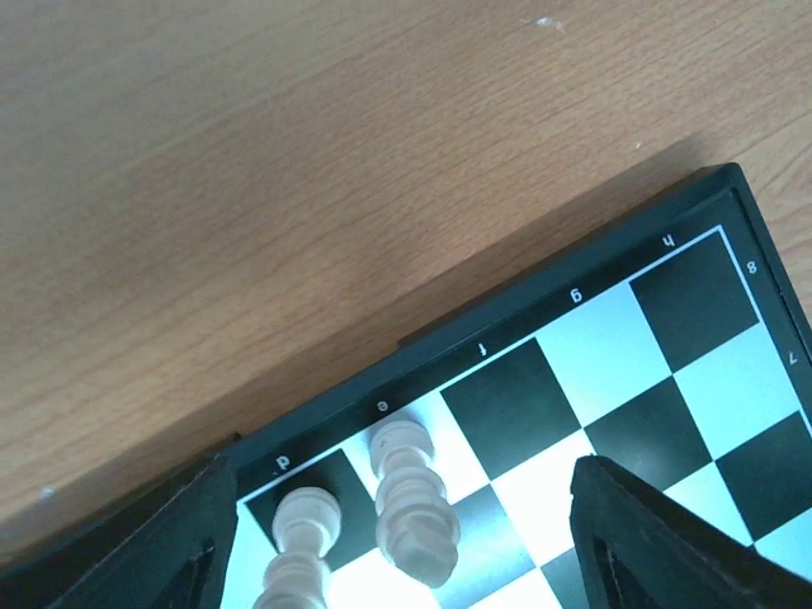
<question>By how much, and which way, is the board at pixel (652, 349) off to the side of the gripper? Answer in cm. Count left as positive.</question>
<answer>-7.3</answer>
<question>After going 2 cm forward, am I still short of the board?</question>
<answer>Yes.</answer>
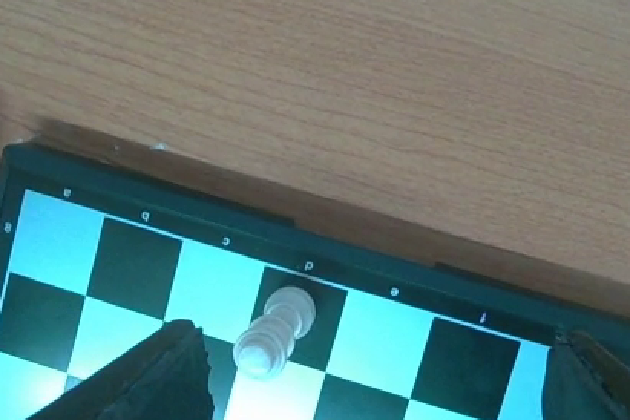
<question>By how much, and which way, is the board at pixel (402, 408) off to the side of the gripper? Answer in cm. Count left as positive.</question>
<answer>-0.7</answer>
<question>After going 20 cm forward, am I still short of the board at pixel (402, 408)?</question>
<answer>No.</answer>
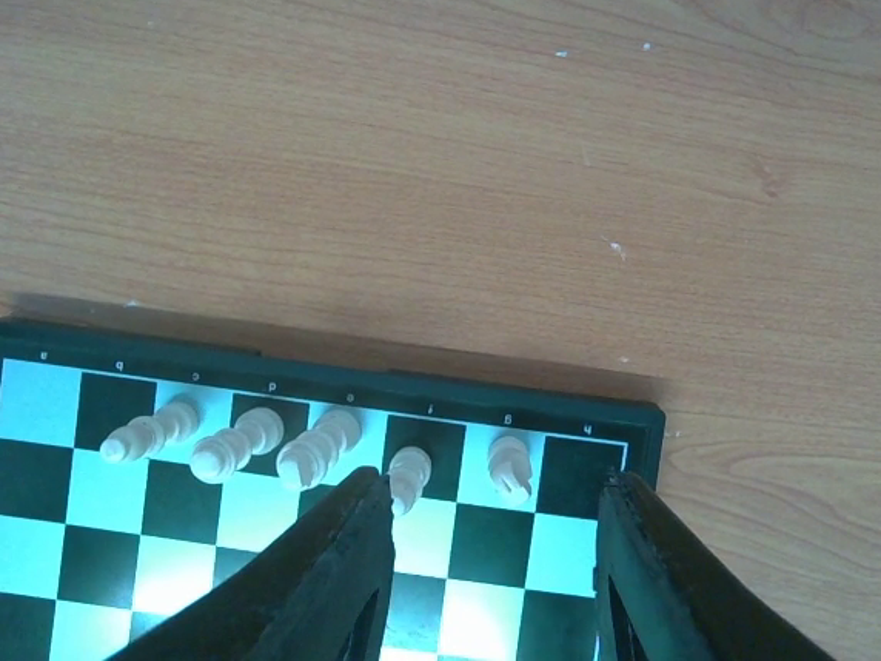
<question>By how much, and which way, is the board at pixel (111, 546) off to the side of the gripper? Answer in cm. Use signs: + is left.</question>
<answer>+15.9</answer>
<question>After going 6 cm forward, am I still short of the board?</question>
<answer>Yes.</answer>
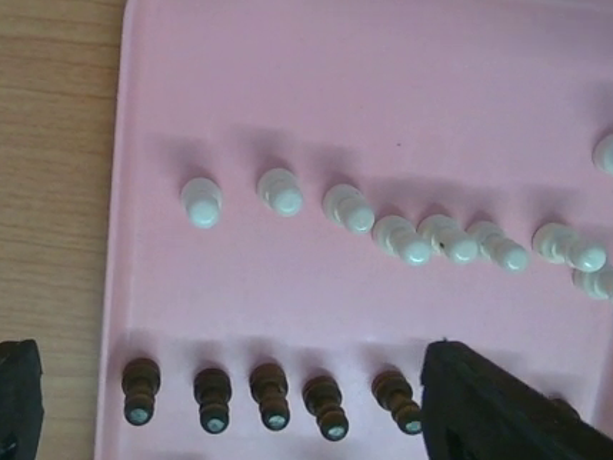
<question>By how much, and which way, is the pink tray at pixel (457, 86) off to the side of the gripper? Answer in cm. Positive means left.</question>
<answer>-8.7</answer>
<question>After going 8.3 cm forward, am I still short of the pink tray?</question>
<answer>Yes.</answer>
